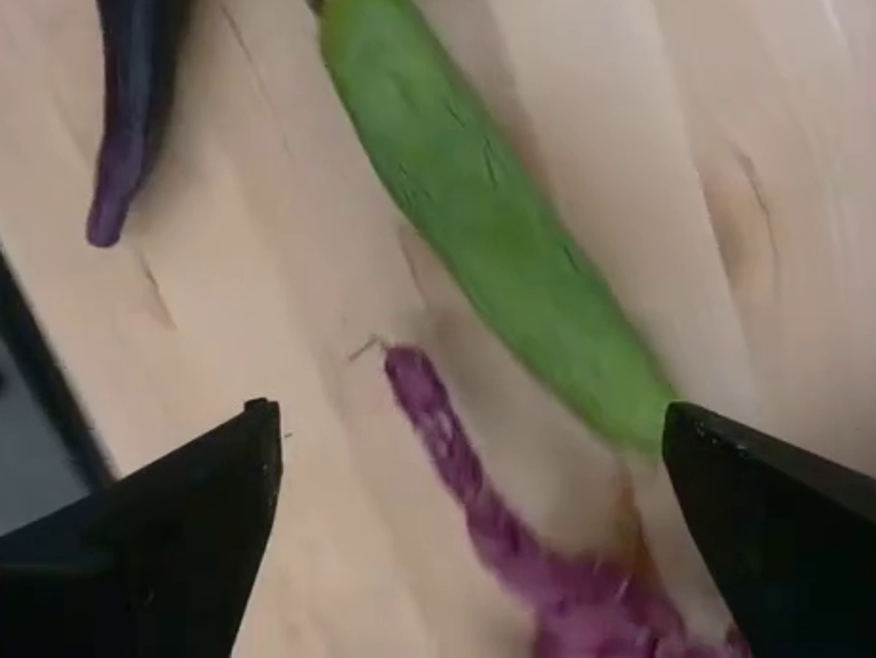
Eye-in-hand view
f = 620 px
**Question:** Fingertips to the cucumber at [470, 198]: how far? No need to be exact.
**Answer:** 3 in.

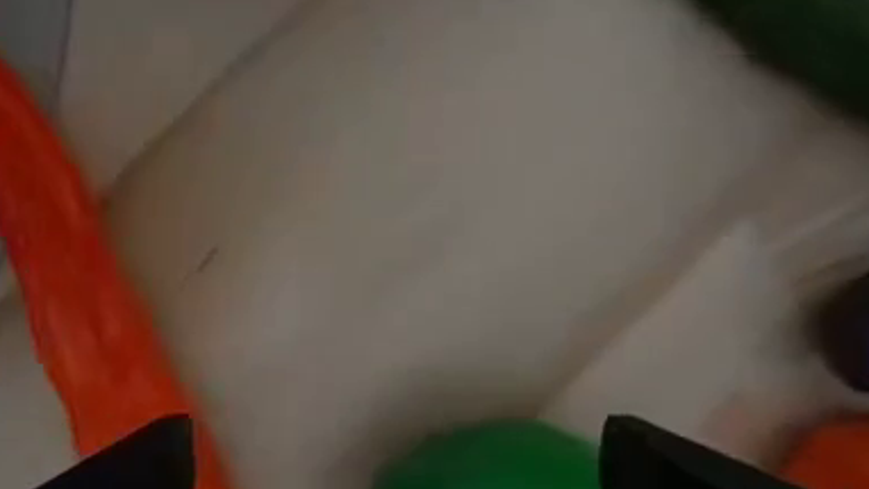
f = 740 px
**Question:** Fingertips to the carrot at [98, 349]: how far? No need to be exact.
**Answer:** 4 in.

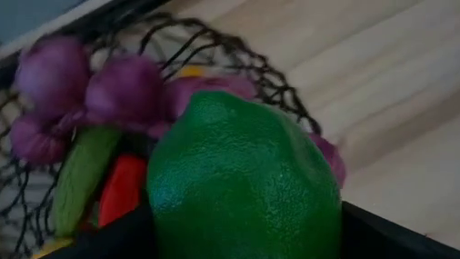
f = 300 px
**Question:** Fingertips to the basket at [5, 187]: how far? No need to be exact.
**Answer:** 13 in.

